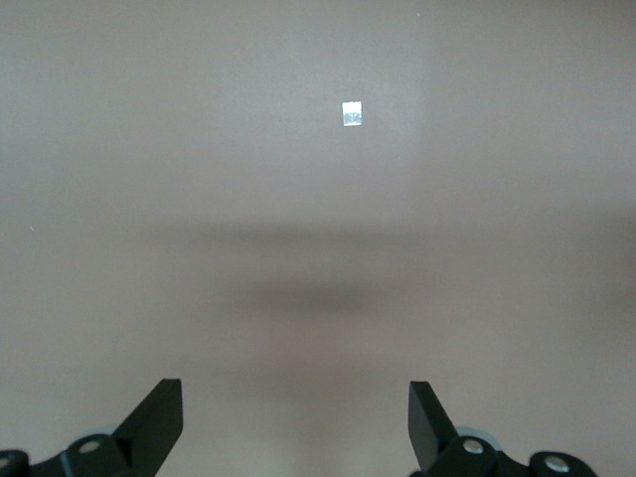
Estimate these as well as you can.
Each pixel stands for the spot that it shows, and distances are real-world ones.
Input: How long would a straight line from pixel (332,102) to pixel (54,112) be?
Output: about 37.1 centimetres
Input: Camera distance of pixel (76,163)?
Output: about 52.3 centimetres
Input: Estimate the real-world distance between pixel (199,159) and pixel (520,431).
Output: about 65.4 centimetres
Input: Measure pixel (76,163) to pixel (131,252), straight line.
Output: about 14.2 centimetres
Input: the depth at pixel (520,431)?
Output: about 62.2 centimetres
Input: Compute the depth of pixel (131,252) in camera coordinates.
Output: about 55.2 centimetres
